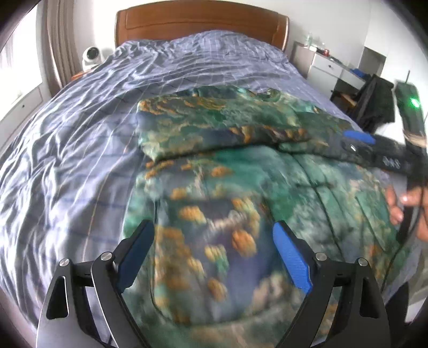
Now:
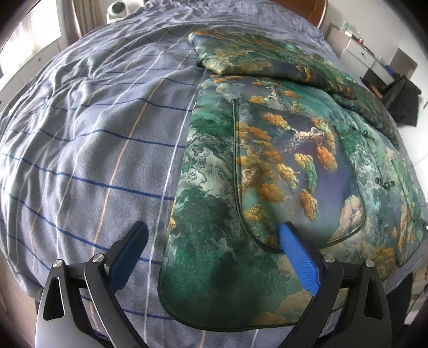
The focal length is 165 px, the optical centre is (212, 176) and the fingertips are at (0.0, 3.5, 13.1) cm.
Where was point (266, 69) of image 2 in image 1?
[197, 146]
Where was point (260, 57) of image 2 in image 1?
[191, 132]
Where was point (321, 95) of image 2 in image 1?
[261, 155]
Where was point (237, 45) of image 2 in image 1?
[172, 120]
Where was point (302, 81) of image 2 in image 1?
[240, 144]
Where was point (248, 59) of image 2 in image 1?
[178, 139]
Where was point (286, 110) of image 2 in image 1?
[207, 197]
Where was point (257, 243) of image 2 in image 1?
[167, 320]
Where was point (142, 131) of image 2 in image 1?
[96, 230]
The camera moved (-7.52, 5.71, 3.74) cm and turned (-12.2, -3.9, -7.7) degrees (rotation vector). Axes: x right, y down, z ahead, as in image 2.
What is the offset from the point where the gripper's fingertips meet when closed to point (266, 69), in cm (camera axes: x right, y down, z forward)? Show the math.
In image 1: (197, 146)
Lens distortion: too large to triangulate
Depth by eye ≈ 19.3 cm
Right of the camera ≈ 7.8 cm
Down from the camera ≈ -15.5 cm
Offset = (right, down, depth) − fingertips = (7.8, -15.5, 19.3) − (0.0, 3.5, 13.1) = (7.8, -19.0, 6.2) cm
If I closed now, would that point be between the fingertips? no
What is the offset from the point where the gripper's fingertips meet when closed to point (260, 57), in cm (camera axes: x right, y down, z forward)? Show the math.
In image 1: (191, 132)
Lens distortion: too large to triangulate
Depth by eye ≈ 19.4 cm
Right of the camera ≈ 7.3 cm
Down from the camera ≈ -18.0 cm
Offset = (right, down, depth) − fingertips = (7.3, -18.0, 19.4) − (0.0, 3.5, 13.1) = (7.3, -21.5, 6.3) cm
If I closed now, would that point be between the fingertips? no
